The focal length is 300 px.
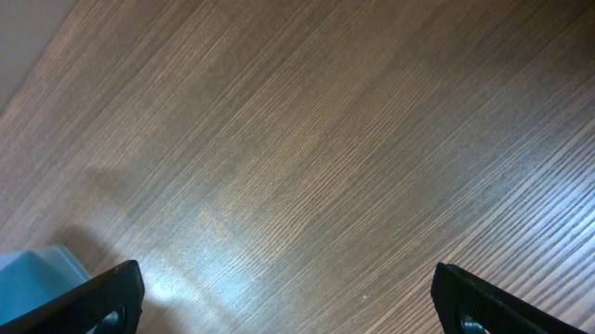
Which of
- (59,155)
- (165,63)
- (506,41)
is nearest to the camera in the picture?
(506,41)

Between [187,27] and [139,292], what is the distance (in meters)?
0.321

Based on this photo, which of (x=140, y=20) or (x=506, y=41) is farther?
(x=140, y=20)

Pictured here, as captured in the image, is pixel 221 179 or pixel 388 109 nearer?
pixel 388 109

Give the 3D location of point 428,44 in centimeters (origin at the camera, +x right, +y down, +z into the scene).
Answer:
(13.1, -12.0, 29.5)

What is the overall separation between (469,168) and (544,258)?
0.355 feet

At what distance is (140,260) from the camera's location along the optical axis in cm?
35.4

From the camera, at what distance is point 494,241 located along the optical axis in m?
0.290

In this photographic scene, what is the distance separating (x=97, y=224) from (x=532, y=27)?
20.11 inches

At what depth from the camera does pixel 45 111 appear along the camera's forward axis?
1.219 feet

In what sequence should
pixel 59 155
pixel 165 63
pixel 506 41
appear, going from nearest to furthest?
pixel 506 41 → pixel 165 63 → pixel 59 155

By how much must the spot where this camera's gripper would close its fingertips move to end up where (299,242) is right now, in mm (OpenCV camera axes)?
(6, 47, 227)

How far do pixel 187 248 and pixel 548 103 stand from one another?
1.300 ft

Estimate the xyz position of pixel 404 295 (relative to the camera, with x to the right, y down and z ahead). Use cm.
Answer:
(11.2, 13.2, 30.5)

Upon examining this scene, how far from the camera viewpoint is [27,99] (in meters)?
0.375

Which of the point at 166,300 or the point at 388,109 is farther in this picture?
the point at 166,300

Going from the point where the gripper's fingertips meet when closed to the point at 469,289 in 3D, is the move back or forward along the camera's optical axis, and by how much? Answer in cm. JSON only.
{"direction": "back", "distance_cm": 1.8}

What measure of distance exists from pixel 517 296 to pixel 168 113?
407mm

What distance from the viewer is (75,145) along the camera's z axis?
0.365 meters

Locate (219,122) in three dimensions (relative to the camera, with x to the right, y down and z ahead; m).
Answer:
(-0.083, -0.048, 0.333)

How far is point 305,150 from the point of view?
1.043ft

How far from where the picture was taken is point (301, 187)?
1.049 feet

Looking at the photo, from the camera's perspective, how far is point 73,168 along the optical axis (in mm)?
367

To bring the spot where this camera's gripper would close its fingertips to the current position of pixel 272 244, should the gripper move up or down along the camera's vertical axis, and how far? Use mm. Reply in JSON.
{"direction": "down", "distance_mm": 50}

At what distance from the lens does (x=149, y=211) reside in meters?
0.351

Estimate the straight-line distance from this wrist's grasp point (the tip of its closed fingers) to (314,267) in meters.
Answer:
0.238

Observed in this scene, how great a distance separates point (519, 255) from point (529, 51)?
0.636 ft
